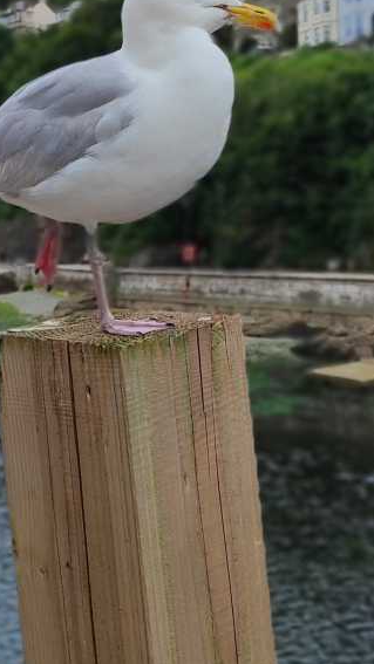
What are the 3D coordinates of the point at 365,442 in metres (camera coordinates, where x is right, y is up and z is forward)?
(2.92, -1.78, 17.63)

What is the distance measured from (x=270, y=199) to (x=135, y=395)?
32170mm

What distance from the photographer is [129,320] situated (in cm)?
166

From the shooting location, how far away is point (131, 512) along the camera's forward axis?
1451mm

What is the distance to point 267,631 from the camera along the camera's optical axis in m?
1.65

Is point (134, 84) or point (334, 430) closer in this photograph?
point (134, 84)

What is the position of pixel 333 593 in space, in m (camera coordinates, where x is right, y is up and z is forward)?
(1.59, -2.82, 11.90)

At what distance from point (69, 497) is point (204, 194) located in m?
33.0

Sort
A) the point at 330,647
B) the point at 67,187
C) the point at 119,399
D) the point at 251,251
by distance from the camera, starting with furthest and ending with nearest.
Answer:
the point at 251,251
the point at 330,647
the point at 67,187
the point at 119,399

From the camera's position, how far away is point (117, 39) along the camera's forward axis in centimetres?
592

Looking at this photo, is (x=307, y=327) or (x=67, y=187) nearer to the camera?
(x=67, y=187)

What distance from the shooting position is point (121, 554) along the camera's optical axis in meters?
1.48

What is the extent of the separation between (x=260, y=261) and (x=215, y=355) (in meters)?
31.2

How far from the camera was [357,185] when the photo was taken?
111ft

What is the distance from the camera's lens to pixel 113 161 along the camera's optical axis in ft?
5.66

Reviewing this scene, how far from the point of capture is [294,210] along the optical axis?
33961 mm

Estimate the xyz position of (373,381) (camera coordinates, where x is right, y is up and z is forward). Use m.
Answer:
(3.78, -0.97, 21.61)

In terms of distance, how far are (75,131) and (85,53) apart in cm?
733

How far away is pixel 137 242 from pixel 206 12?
92.5 ft

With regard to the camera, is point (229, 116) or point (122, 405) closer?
point (122, 405)

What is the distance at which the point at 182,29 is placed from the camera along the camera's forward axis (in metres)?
1.75

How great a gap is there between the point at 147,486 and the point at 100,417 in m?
0.11

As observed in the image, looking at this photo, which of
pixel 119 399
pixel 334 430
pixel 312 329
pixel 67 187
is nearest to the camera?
pixel 119 399
